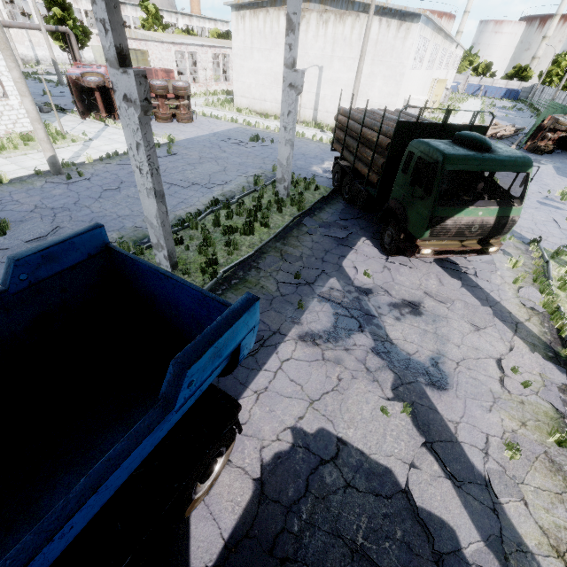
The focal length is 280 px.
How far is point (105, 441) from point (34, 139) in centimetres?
2133

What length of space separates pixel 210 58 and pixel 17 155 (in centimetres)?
3156

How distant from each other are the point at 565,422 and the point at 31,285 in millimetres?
9598

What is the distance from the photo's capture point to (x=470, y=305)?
8375mm

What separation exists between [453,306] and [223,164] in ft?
45.7

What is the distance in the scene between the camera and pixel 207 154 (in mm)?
17578

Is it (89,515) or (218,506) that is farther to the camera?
(218,506)

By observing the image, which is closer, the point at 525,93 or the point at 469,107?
the point at 469,107

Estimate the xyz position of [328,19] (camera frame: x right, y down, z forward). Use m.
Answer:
(3.51, -20.69, 22.25)

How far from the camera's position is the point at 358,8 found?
21000 mm

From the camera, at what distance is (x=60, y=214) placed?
10.6 metres

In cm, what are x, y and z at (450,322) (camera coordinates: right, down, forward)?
(457, 108, 776)

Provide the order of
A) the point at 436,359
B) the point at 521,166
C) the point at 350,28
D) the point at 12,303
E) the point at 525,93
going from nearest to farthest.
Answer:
the point at 12,303 → the point at 436,359 → the point at 521,166 → the point at 350,28 → the point at 525,93

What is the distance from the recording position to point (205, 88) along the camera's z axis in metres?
37.6

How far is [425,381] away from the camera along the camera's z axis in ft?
20.6

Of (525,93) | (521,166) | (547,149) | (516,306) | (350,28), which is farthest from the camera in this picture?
(525,93)

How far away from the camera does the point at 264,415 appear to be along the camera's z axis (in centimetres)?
541

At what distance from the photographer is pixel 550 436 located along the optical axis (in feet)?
18.1

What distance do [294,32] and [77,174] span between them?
1148 centimetres

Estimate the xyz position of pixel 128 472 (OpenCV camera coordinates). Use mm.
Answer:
(-1339, 1638, 2455)

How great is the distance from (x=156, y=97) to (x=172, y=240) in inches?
807

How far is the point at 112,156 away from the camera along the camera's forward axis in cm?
1571

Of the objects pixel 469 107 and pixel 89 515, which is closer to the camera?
pixel 89 515
